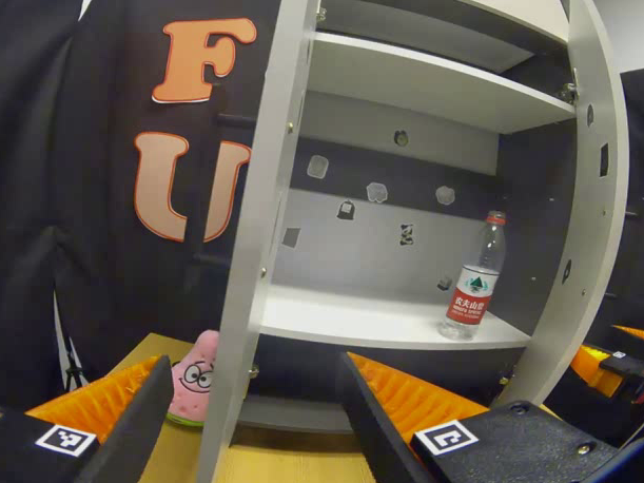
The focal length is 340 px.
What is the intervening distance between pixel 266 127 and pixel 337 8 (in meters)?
0.553

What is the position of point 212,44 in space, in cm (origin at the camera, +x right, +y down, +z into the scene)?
(-28.7, -62.3, 75.5)

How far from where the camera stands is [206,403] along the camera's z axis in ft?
1.689

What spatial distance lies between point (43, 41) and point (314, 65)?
75.4 centimetres

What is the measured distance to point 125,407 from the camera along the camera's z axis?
0.092 meters

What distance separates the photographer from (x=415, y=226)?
741 mm

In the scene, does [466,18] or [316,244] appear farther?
[316,244]

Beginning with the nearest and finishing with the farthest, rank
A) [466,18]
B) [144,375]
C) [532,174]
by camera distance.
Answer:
[144,375] → [466,18] → [532,174]

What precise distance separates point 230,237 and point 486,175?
673 mm

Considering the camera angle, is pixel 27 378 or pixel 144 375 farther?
pixel 27 378

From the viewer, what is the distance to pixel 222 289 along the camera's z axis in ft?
2.883

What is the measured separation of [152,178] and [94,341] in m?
0.615

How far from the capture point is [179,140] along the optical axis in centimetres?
78.8

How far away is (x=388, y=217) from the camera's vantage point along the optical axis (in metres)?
0.730

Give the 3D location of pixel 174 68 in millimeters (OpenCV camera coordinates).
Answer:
(-396, -544, 751)

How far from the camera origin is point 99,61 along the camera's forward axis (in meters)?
0.680

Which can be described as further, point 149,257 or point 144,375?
point 149,257

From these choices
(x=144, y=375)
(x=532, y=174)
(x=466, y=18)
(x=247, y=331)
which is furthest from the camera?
(x=532, y=174)

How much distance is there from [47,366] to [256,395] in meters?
0.725

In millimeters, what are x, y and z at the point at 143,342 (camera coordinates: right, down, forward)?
(-483, 344, 824)

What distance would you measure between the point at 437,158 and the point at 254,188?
25.90 inches

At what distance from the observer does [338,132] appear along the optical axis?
0.685 m

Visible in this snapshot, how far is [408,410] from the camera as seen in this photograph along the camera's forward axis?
10.5 cm
